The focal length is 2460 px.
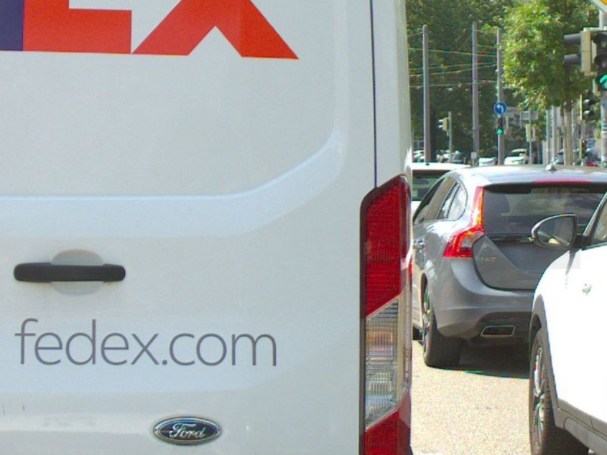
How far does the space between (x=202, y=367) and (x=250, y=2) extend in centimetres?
78

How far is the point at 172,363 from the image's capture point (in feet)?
17.1

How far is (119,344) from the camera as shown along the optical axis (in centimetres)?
521

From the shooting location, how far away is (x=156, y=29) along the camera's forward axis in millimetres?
5271

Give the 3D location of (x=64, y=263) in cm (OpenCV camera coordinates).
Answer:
(-51, 7, 520)

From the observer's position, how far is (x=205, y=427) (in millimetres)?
5191

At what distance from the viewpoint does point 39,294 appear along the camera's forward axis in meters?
5.19

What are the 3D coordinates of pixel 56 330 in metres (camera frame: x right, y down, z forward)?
(-0.53, 0.22, 5.22)

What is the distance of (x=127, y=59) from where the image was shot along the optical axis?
528 centimetres

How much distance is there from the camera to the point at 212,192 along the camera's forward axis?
526 centimetres

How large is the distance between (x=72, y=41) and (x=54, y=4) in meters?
0.09

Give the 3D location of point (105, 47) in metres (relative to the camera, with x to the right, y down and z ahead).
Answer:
(-0.42, -0.38, 5.26)

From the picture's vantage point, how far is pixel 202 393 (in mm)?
5238

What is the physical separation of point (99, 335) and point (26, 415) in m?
0.23

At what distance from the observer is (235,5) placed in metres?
5.32

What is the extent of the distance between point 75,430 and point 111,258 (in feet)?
1.22
